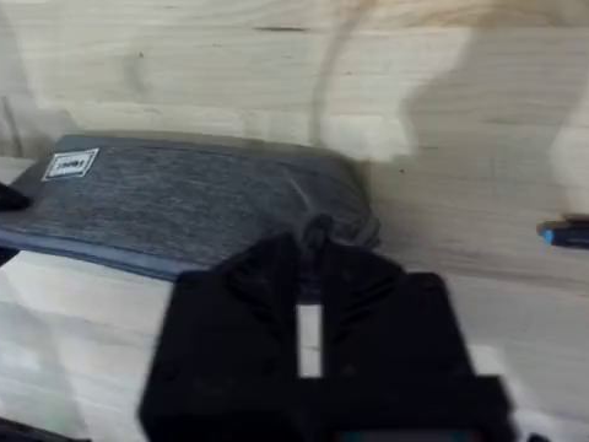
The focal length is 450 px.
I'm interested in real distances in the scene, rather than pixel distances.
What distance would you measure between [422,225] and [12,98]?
11.68 inches

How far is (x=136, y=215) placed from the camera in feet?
0.76

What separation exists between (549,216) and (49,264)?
0.37 m

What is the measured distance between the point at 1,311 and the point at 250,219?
322mm

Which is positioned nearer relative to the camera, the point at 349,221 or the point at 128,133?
the point at 349,221

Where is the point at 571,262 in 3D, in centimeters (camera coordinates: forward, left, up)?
(24.1, -15.1, -2.2)

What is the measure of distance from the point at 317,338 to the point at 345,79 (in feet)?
0.57

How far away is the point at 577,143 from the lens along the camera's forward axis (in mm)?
219

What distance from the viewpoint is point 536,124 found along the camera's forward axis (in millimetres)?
222

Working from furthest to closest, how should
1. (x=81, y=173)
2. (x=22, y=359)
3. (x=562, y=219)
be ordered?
(x=22, y=359)
(x=81, y=173)
(x=562, y=219)

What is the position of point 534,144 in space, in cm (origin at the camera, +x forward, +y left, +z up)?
(22.6, -12.3, 3.9)

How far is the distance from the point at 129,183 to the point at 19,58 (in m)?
0.15

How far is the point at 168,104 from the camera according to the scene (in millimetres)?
285

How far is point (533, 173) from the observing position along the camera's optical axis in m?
0.23

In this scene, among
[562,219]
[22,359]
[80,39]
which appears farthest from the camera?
[22,359]

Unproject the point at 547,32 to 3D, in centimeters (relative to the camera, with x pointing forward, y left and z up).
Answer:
(20.6, -11.9, 8.9)

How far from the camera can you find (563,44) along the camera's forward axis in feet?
0.68

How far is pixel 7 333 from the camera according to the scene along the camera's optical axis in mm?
425

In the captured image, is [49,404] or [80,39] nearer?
[80,39]

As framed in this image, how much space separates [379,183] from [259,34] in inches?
4.25

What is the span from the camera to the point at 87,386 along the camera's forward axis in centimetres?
41.6

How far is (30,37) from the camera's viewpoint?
0.984 feet

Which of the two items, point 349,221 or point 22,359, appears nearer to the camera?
point 349,221
